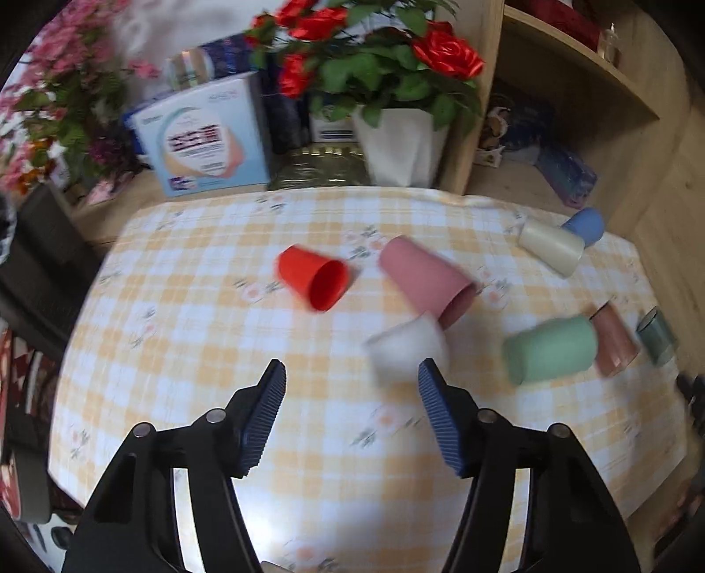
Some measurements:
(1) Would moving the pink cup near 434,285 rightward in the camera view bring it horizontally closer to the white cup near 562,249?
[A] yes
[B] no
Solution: A
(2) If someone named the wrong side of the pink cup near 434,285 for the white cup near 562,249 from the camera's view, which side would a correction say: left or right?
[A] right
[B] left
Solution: A
